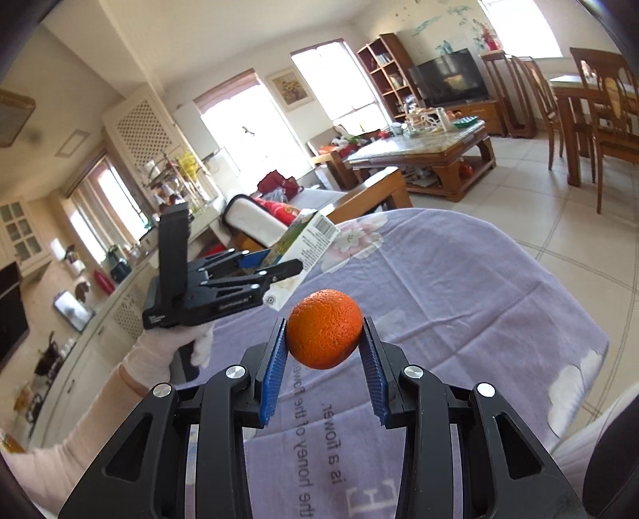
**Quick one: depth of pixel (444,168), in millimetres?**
1536 mm

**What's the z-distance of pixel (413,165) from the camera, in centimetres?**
177.4 cm

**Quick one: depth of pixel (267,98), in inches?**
115.8 in

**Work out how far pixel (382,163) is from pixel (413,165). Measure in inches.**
16.3 in

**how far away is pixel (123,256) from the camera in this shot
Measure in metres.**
2.228 m

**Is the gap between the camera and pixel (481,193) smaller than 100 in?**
Yes

